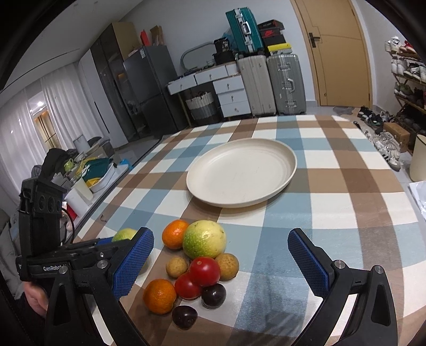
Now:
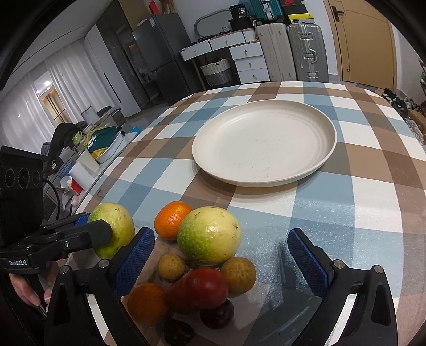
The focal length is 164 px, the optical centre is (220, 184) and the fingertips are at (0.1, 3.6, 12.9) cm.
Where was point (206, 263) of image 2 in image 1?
[204, 256]
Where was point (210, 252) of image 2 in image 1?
[206, 248]
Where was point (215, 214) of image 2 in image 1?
[208, 223]
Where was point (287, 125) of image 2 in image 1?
[260, 159]
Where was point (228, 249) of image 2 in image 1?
[218, 246]
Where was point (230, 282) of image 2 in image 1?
[221, 268]
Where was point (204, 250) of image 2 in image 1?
[202, 247]
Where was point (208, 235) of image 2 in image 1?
[204, 236]
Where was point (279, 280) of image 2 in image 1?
[257, 269]
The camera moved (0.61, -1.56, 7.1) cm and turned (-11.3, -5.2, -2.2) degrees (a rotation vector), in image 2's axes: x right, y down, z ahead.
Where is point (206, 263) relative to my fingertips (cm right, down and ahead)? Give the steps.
In image 1: (204, 256)
Lens distortion: small
Corrected for the turn = (204, 256) rotated by (11.3, 5.2, 2.2) degrees = (218, 219)
Disparity in y = 219 − 263 = -44 px
Pixels from centre = 219 − 184 = 35 px
Depth = (focal length × move down − pixels from centre × move ahead) / disparity = (164 × (-1.56) − 35 × 7.1) / (-44) = (-255.84 − 248.5) / (-44) = -504.34 / (-44) = 11.5 cm
Right of the camera ≈ -1.1 cm
Down from the camera ≈ 6.0 cm
Offset = (right, down, depth) − fingertips = (-1.1, 6.0, 11.5) − (0.1, 3.6, 12.9) = (-1.2, 2.4, -1.4) cm
Between the fingers? no
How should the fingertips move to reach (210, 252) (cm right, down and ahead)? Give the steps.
In image 1: (206, 248)
Lens distortion: small
Corrected for the turn = (206, 248) rotated by (11.3, 5.2, 2.2) degrees = (220, 213)
Disparity in y = 213 − 252 = -39 px
Pixels from centre = 213 − 184 = 29 px
Depth = (focal length × move down − pixels from centre × move ahead) / disparity = (164 × (-1.56) − 29 × 7.1) / (-39) = (-255.84 − 205.9) / (-39) = -461.74 / (-39) = 11.8 cm
Right of the camera ≈ -0.8 cm
Down from the camera ≈ 5.3 cm
Offset = (right, down, depth) − fingertips = (-0.8, 5.3, 11.8) − (0.1, 3.6, 12.9) = (-0.9, 1.7, -1.1) cm
Between the fingers? maybe
